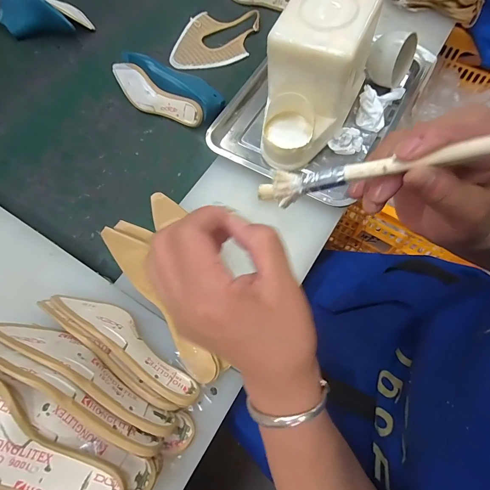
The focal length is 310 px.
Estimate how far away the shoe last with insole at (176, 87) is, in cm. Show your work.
Opposite edges: (112, 68), (219, 113)
Physical size ≈ 24.6 cm
Apparent size = √((219 − 112)² + (113 − 68)²) = 116 px
Distance = focal length × physical size ÷ apparent size = 310 × 24.6 ÷ 116 = 65.7 cm
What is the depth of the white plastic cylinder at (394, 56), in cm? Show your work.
Opposite edges: (391, 31), (391, 88)
Physical size ≈ 10.6 cm
Apparent size = 88 − 31 = 57 px
Distance = focal length × physical size ÷ apparent size = 310 × 10.6 ÷ 57 = 57.6 cm
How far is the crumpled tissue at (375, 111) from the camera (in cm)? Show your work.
Opposite edges: (399, 87), (375, 133)
Physical size ≈ 9.2 cm
Apparent size = √((399 − 375)² + (133 − 87)²) = 52 px
Distance = focal length × physical size ÷ apparent size = 310 × 9.2 ÷ 52 = 54.8 cm
